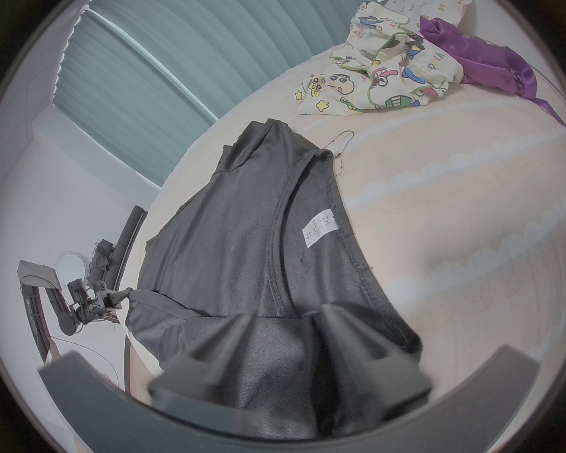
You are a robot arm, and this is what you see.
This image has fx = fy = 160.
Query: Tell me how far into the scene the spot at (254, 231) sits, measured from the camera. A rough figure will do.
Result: 16 cm
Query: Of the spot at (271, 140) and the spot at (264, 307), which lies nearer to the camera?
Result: the spot at (264, 307)
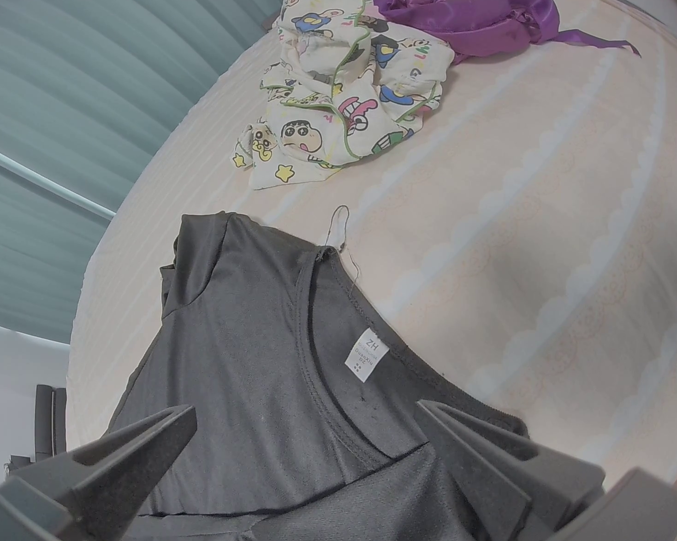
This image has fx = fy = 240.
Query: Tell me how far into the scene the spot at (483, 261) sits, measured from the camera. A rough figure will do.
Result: 15 cm
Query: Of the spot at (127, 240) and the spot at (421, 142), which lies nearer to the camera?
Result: the spot at (421, 142)
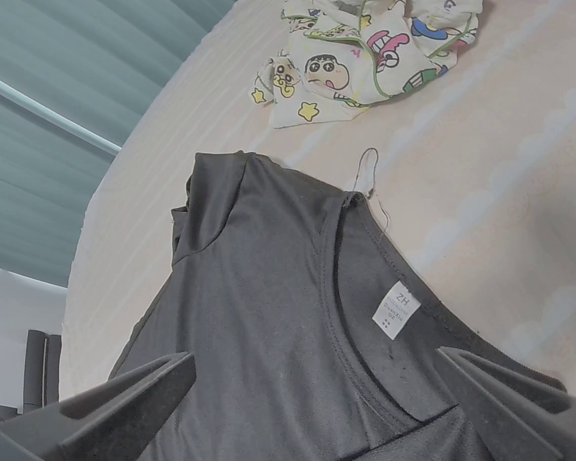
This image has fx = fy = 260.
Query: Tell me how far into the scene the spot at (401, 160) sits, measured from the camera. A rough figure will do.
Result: 18 cm
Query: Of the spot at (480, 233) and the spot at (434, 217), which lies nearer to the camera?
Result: the spot at (480, 233)
